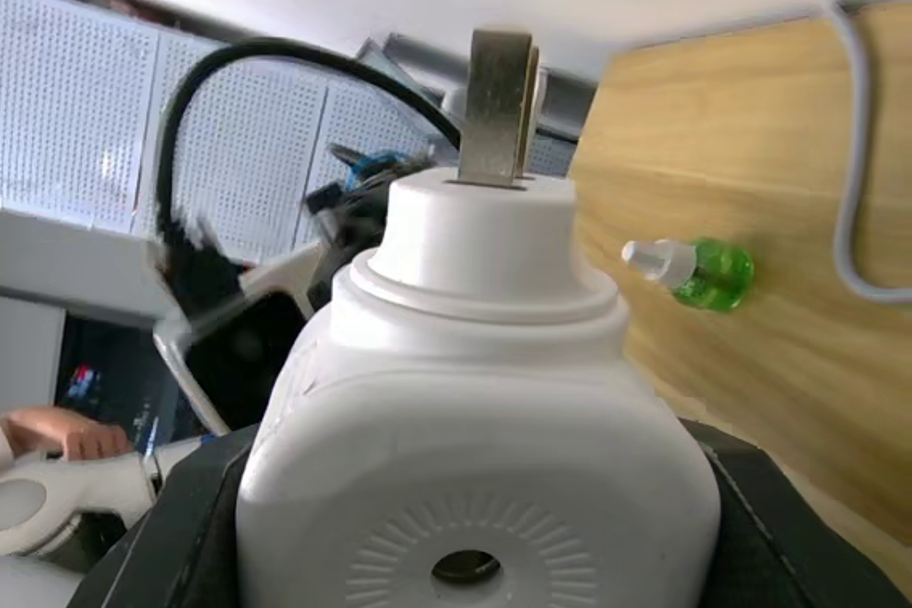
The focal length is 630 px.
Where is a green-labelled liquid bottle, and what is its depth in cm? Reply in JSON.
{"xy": [706, 274], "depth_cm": 38.6}
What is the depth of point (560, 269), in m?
0.069
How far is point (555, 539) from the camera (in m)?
0.071
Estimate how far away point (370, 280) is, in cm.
7.4
